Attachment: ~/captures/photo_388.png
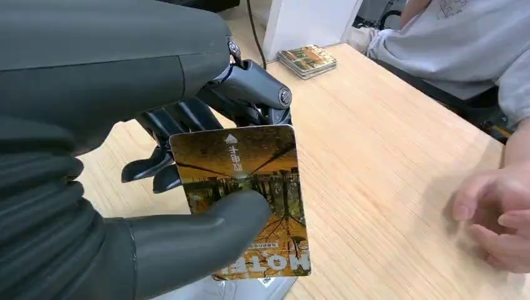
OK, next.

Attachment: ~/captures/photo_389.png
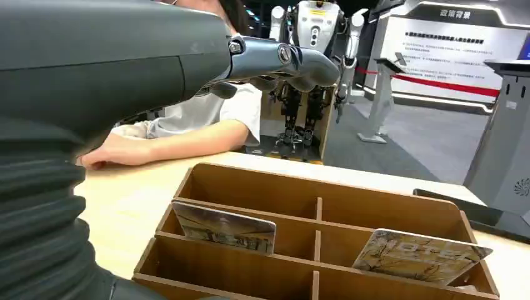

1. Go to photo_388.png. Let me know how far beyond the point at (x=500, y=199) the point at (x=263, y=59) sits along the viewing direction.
119 millimetres
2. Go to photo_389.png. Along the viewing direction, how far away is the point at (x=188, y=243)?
146 millimetres
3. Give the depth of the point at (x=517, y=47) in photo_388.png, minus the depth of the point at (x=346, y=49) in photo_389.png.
-1429 millimetres
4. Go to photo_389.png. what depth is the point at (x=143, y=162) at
488 millimetres
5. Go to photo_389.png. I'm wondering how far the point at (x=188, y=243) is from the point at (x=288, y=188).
71 millimetres
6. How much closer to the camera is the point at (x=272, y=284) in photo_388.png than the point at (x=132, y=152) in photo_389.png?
282 millimetres
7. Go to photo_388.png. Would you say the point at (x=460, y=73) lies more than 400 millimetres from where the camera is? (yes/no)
yes
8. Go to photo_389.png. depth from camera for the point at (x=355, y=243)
156 millimetres
